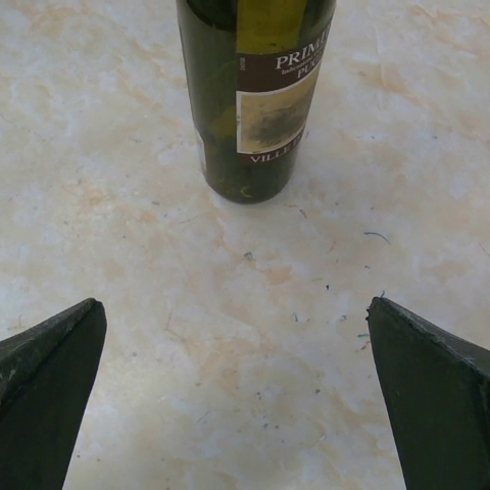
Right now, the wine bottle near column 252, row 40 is 12 centimeters from the gripper tips.
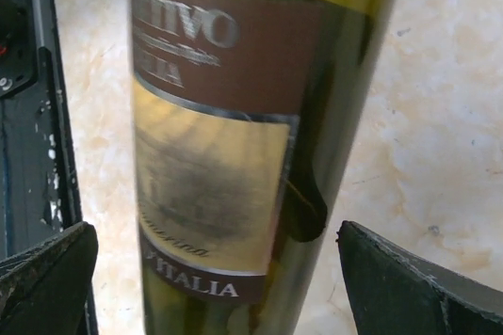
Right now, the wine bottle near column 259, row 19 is 8 centimeters from the gripper tips.
